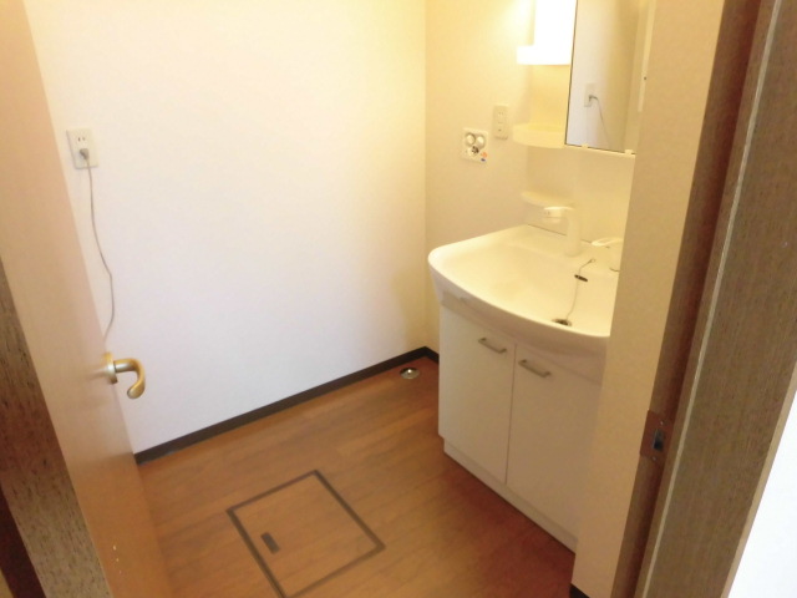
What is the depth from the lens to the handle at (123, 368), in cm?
96.1
